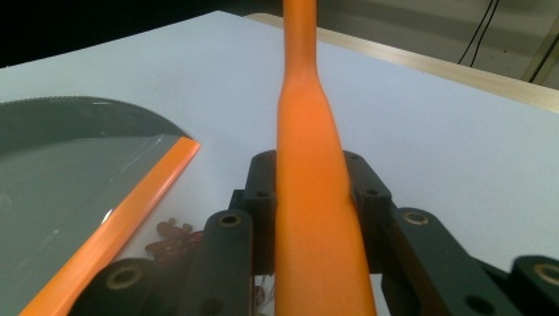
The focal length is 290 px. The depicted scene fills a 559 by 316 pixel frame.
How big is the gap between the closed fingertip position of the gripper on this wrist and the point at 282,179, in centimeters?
2.2

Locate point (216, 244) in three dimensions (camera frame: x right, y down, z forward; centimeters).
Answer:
(-1.4, 1.9, 6.4)

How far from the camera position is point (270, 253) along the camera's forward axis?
0.079 metres

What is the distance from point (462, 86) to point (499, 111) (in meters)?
0.049

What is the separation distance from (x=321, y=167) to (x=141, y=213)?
0.449ft

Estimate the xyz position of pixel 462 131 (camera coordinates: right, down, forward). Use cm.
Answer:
(15.4, -2.3, 23.8)

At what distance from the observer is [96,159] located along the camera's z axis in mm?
225

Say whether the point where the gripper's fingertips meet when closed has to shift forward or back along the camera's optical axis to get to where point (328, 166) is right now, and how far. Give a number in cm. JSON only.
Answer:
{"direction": "back", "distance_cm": 1.8}

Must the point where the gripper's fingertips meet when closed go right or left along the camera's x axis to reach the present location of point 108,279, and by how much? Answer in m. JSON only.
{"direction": "left", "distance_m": 0.043}

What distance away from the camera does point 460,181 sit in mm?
196

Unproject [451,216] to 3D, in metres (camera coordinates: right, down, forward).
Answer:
(0.106, 0.036, 0.174)

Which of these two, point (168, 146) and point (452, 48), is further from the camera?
point (452, 48)

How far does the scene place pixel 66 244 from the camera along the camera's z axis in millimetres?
168

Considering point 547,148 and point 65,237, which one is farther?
point 547,148

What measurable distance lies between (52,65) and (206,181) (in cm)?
32.7

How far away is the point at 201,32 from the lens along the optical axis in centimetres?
45.0

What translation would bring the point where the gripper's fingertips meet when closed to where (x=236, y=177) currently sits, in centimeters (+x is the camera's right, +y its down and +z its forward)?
(-3.9, 0.5, 9.3)

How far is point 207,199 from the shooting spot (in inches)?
7.50

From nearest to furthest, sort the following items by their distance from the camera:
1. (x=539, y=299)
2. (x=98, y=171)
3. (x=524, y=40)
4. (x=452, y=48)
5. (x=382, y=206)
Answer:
(x=539, y=299) → (x=382, y=206) → (x=98, y=171) → (x=524, y=40) → (x=452, y=48)

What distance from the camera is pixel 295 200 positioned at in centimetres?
8.4

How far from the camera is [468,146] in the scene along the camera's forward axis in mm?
222

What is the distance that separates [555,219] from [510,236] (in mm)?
34

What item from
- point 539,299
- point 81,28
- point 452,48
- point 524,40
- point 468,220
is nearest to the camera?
point 539,299

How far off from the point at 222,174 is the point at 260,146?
0.134ft

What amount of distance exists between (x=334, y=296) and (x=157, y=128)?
0.228 meters

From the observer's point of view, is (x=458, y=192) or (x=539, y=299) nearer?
(x=539, y=299)

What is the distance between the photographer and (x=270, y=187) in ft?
0.281
